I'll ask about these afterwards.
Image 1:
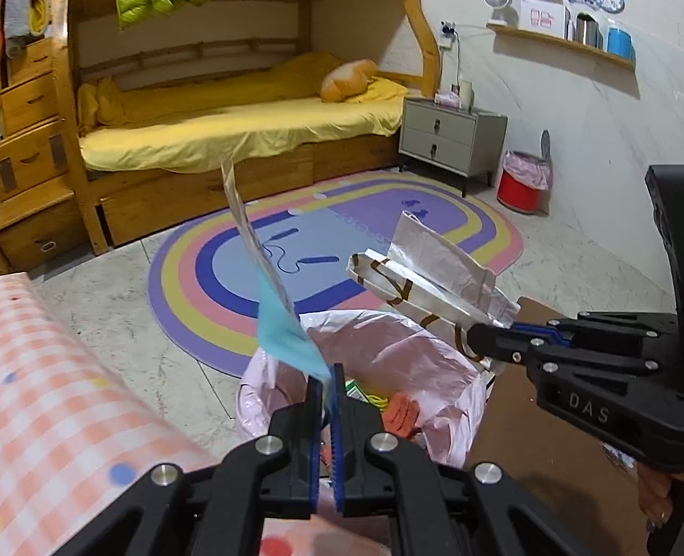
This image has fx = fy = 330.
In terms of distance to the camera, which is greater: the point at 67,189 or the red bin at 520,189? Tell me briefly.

The red bin at 520,189 sits farther back.

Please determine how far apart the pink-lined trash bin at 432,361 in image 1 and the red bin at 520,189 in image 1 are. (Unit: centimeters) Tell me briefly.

Around 139.3 cm, point to point.

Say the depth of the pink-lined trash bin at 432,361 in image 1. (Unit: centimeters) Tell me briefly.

It's roughly 42.1 cm from the lens.

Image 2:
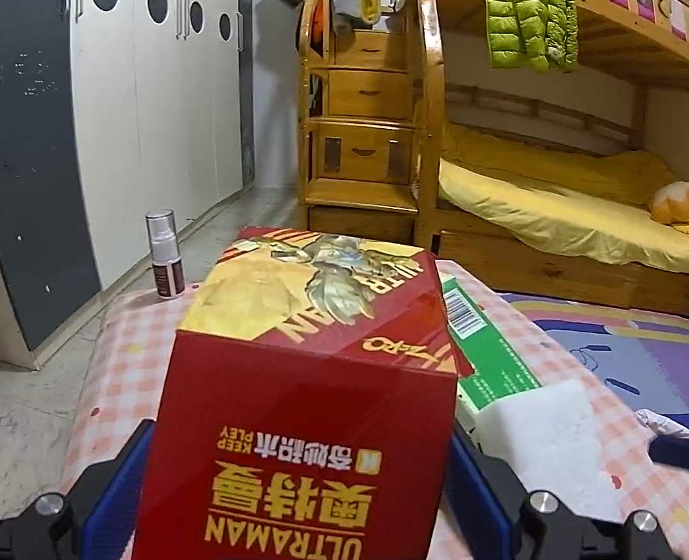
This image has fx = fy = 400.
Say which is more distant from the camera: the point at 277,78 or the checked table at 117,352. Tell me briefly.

The farther one is the point at 277,78.

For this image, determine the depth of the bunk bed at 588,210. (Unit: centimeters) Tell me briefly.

The bunk bed at 588,210 sits about 146.0 cm away.

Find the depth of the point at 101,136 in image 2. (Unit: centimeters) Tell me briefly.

It's about 106.4 cm away.

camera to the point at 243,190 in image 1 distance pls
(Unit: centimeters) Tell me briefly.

The depth is 130.0 cm.

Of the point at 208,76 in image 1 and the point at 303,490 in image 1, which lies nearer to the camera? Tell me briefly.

The point at 303,490 in image 1, it seems.

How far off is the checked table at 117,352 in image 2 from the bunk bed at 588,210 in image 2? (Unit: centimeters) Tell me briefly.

Best guess: 174.3 cm.

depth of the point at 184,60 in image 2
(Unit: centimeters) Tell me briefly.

Its depth is about 151.6 cm.

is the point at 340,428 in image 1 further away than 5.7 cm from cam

Yes

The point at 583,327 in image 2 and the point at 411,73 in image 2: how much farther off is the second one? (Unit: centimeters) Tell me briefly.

The point at 411,73 in image 2 is 56.6 cm farther back.

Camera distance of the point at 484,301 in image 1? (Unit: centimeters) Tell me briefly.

The depth is 17.8 cm.

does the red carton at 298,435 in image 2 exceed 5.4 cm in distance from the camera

Yes

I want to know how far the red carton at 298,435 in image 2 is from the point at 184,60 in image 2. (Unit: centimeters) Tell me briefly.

190.8 cm

